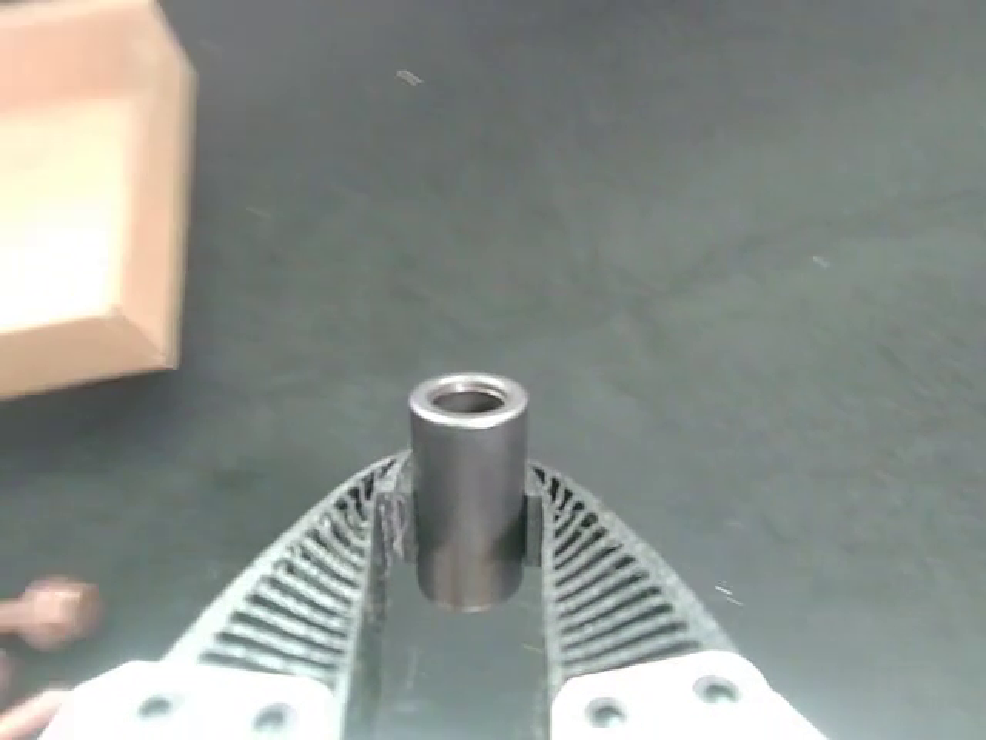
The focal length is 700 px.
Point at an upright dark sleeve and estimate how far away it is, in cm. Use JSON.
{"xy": [469, 446], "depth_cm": 11.0}
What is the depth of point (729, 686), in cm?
7.8
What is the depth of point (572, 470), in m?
0.228
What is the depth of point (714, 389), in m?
0.235
